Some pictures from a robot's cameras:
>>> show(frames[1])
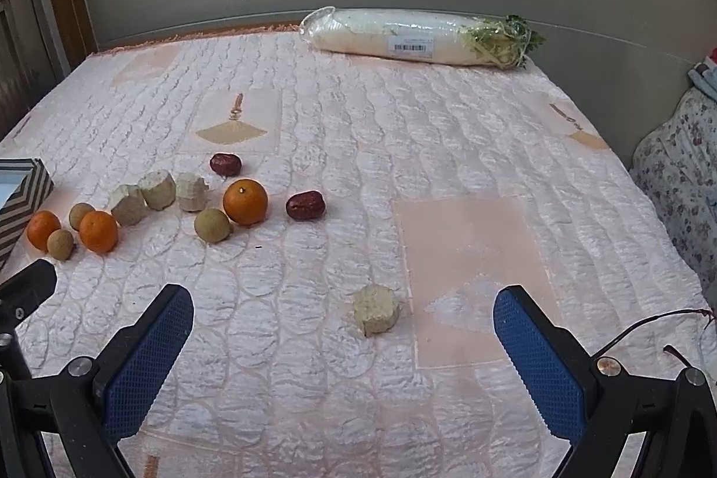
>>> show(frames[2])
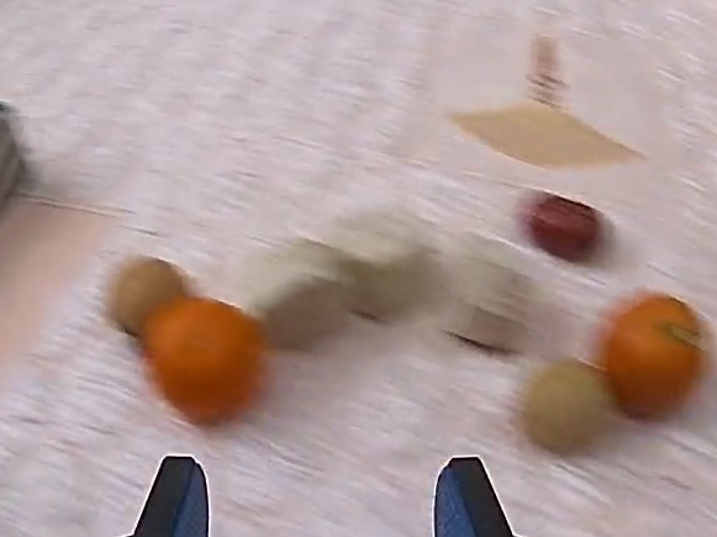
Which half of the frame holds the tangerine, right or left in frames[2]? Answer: Left.
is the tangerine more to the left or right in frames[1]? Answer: Left.
